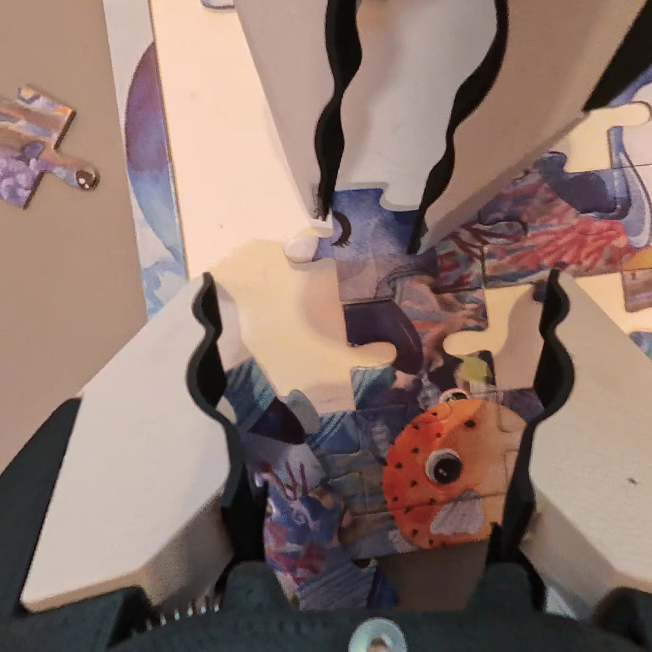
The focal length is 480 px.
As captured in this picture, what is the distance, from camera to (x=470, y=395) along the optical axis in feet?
0.500

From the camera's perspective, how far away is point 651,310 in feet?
0.484

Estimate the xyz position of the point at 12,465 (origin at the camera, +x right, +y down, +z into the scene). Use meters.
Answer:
(-0.047, 0.021, 0.080)

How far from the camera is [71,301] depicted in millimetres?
159

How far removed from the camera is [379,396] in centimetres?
15.4

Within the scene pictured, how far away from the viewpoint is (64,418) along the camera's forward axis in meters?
0.088

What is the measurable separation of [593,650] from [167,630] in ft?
0.146

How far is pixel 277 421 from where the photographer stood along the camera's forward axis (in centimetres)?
15.6

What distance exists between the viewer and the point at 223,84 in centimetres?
15.3

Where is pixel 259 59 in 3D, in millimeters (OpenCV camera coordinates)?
(-13, -57, 102)

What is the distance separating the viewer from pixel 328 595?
158 millimetres

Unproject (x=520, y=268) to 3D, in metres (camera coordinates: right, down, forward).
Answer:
(0.065, -0.019, 0.149)

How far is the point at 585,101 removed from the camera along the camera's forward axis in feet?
0.275
